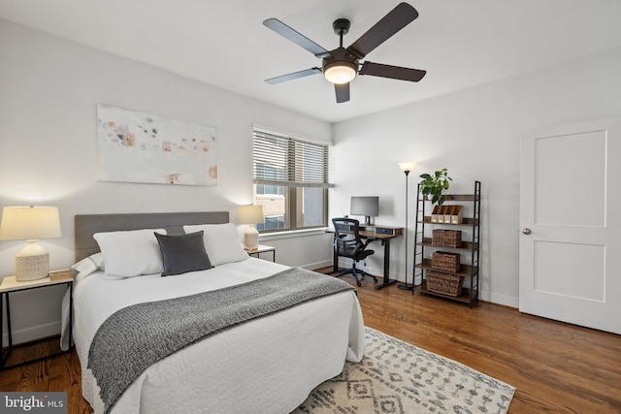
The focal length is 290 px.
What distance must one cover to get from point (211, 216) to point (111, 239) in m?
1.19

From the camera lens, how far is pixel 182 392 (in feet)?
3.95

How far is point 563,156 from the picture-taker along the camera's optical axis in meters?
2.94

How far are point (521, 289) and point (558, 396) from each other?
1.55 meters

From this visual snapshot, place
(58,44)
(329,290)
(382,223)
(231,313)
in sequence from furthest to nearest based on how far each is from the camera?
1. (382,223)
2. (58,44)
3. (329,290)
4. (231,313)

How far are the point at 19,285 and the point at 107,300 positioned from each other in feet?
3.08

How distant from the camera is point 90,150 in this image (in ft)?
8.87

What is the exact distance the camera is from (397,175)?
441 cm

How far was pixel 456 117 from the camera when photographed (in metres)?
3.78

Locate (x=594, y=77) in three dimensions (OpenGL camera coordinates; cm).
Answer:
(282, 129, -283)

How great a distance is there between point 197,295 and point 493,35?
315 centimetres

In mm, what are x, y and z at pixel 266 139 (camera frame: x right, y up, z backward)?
(-659, 1014, -4262)

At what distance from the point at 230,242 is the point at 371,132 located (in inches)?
118

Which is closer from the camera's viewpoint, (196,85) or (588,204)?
(588,204)

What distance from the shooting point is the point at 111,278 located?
7.32 feet

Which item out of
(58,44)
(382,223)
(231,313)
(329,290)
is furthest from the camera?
(382,223)

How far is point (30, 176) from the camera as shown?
7.95 ft

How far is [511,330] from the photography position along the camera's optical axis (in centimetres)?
278

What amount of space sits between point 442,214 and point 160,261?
3.23 m

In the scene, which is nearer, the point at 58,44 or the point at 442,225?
the point at 58,44

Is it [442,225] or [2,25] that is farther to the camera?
[442,225]

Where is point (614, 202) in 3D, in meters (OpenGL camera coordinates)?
(2.85, 0.05, -2.67)

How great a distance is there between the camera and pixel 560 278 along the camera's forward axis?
2.97m
